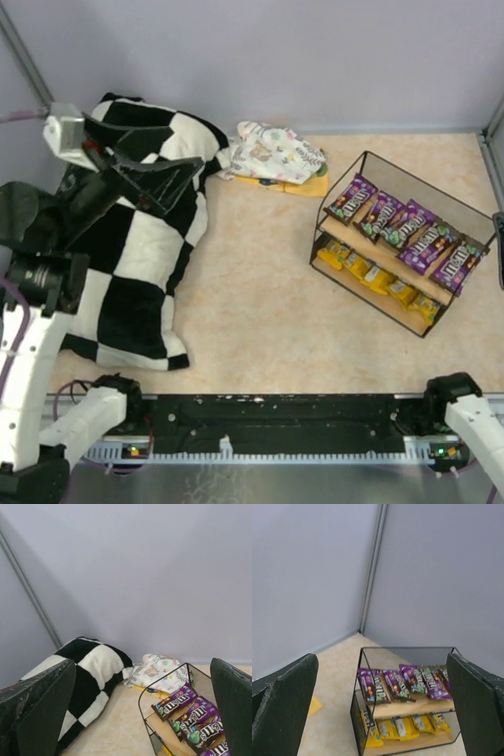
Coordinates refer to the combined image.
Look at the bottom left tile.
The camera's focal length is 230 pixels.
How far to the side of the end effector does the purple bags at (190, 711) lie in millimetres? -> 102 mm to the right, more or less.
Give the along-axis distance from the fingertip plane to the purple bags at (190, 711). [millimetres] -> That'd be 118 mm.
